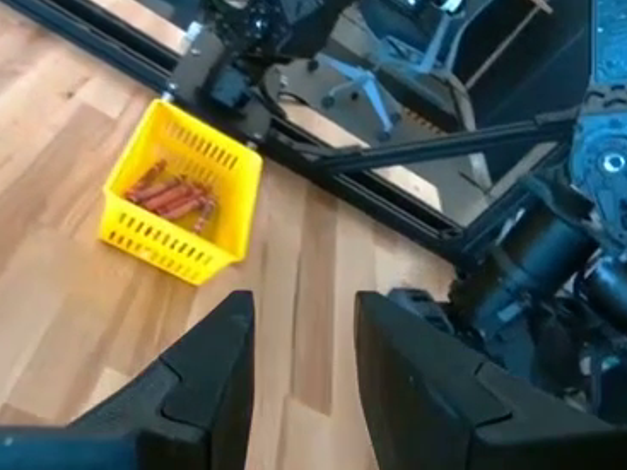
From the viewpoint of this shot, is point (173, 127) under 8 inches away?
No.

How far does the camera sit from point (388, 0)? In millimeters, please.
About 1702 millimeters.

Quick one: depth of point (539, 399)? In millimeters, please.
67 millimeters, roughly.

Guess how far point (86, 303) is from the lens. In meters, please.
Its depth is about 0.373 meters.

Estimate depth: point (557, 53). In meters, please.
The depth is 3.742 meters.

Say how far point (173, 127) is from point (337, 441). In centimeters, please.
~30.4 centimeters

